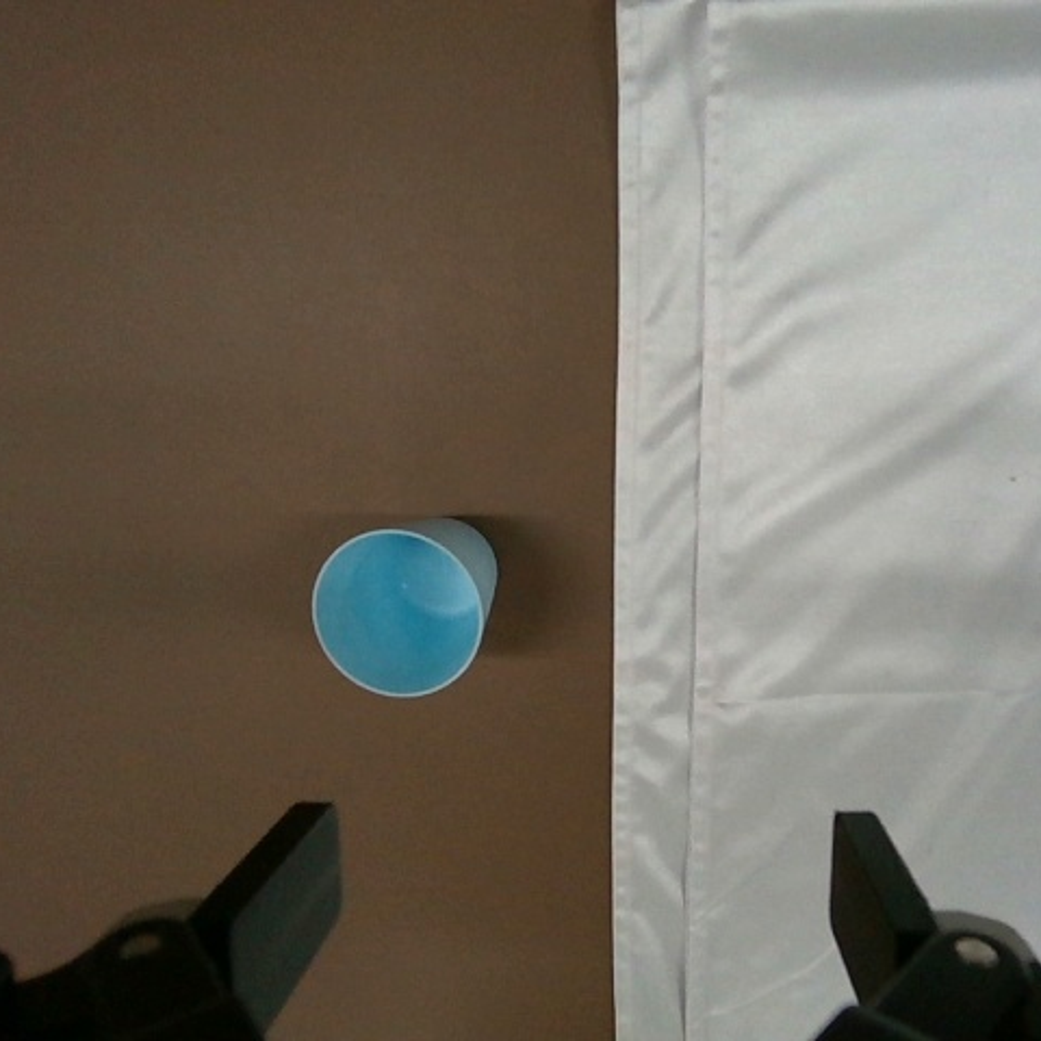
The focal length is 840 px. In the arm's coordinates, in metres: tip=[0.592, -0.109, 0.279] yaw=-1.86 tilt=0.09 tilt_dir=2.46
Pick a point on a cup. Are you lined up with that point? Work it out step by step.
Cup: pixel (404, 595)
Going straight down, the gripper lands at: (640, 554)
Offset right in the image ≈ -0.126 m
Offset up in the image ≈ -0.021 m
Image right, in the arm's axes = (cos(yaw), sin(yaw)) = (cos(-1.86), sin(-1.86)) = (-0.285, -0.958)
Image up, in the arm's axes = (-sin(yaw), cos(yaw)) = (0.958, -0.285)
Move = offset right * image right + offset up * image up = -0.126 * (-0.285, -0.958) + (-0.021) * (0.958, -0.285) = (0.016, 0.127) m
Goal = tip + move = (0.592, -0.109) + (0.016, 0.127) = (0.608, 0.018) m
Distance to move = sqrt(0.016^2 + 0.127^2) = 0.128 m
Lined up (within 0.02 m)? 0.128 >= 0.02, so no
